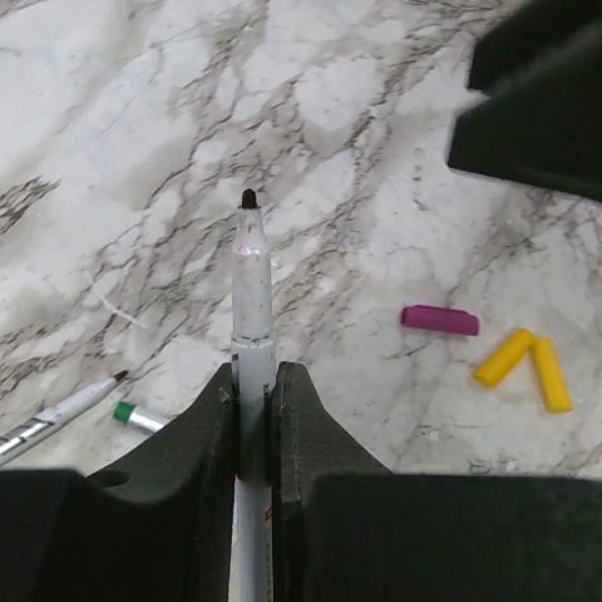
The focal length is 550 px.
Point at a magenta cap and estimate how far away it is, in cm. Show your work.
Pixel: (439, 320)
Opposite edges: (400, 314), (479, 325)
Span in the image = √((479 − 400)² + (325 − 314)²) = 80 px
True span ≈ 4.5 cm
Depth = focal length × true span / span in the image = 550 × 4.5 / 80 = 30.9 cm
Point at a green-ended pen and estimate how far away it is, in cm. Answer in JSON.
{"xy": [142, 414], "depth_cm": 24.6}
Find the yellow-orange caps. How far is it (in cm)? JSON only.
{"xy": [503, 356], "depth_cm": 29.3}
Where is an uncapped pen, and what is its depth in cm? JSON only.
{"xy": [45, 423], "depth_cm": 23.5}
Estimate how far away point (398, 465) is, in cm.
27.2
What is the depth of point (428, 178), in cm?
32.5
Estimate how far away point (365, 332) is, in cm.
28.8
